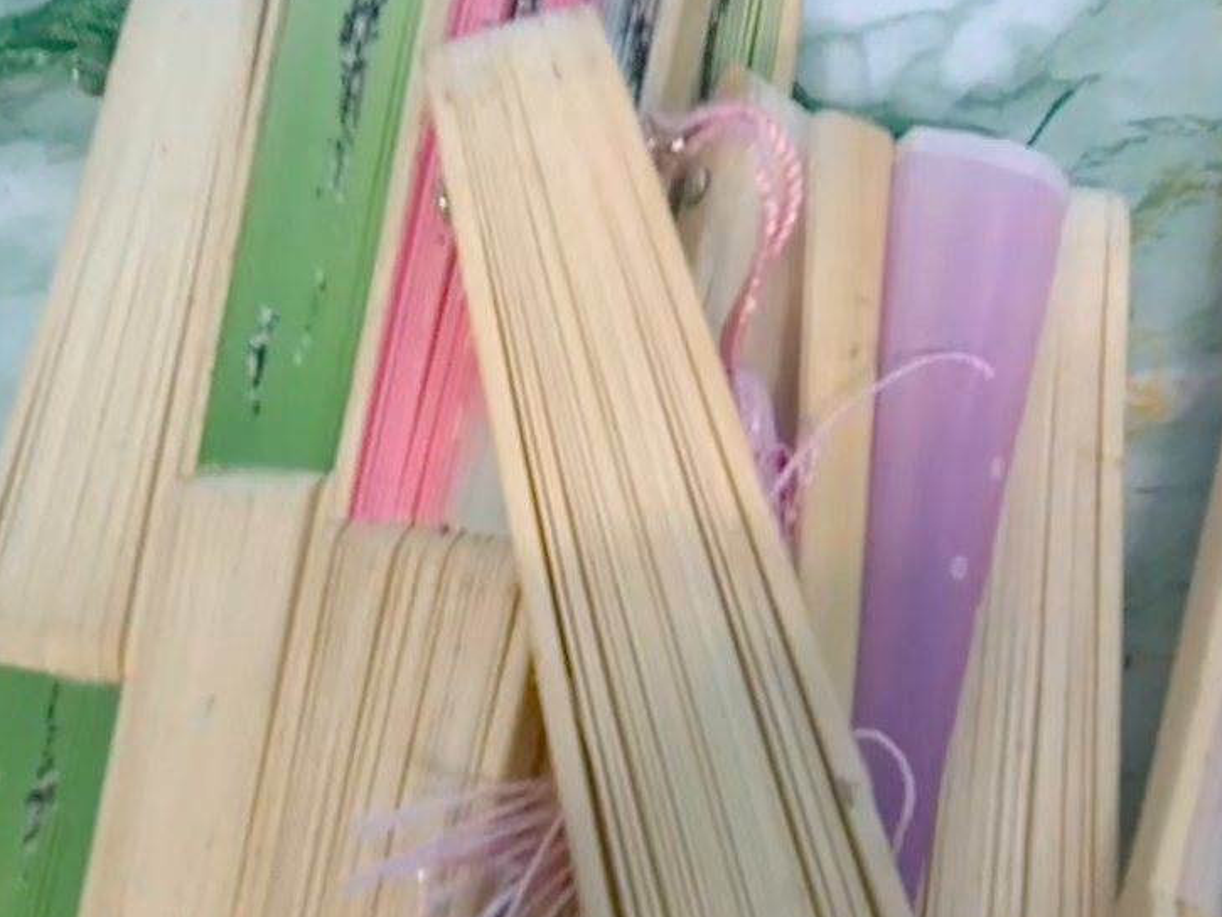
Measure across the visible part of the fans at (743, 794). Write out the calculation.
Real span ~ 3.1 cm
Edges: (569, 827), (861, 773)
Apparent span = sqrt((861 - 569)**2 + (827 - 773)**2) = 297 px
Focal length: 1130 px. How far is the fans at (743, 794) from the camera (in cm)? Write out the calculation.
Depth = focal length * real span / apparent span = 1130 * 3.1 / 297 = 11.8 cm
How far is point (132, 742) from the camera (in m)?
0.14
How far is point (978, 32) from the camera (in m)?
0.18
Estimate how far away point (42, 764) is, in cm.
14.4
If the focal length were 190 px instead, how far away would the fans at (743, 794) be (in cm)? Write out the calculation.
Depth = focal length * real span / apparent span = 190 * 3.1 / 297 = 2.0 cm
